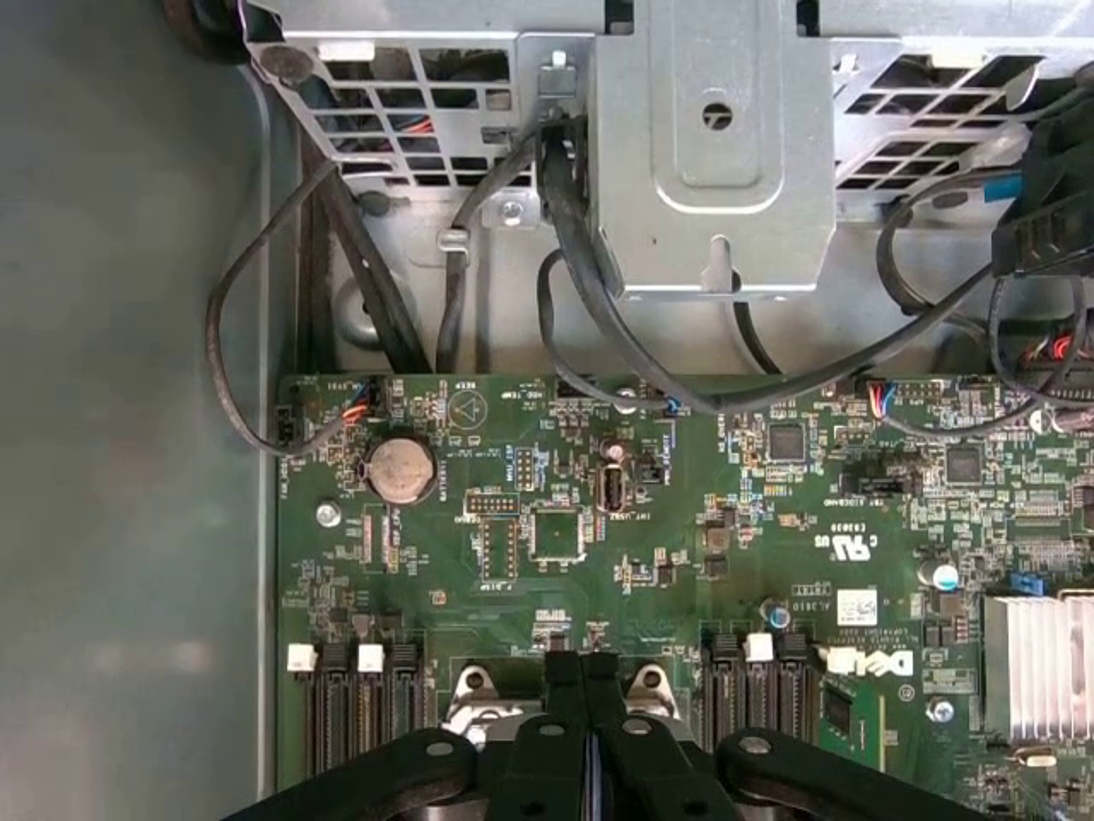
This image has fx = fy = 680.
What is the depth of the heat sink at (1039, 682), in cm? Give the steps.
True span ≈ 4.5 cm
Endpoints: (1038, 598), (1040, 742)
Span in pixels = √((1040 - 1038)² + (742 - 598)²) = 144 px
Distance = focal length · true span / span in pixels = 680 · 4.5 / 144 = 21.2 cm
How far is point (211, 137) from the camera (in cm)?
17.6
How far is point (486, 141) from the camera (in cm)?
19.0
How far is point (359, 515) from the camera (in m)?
0.215
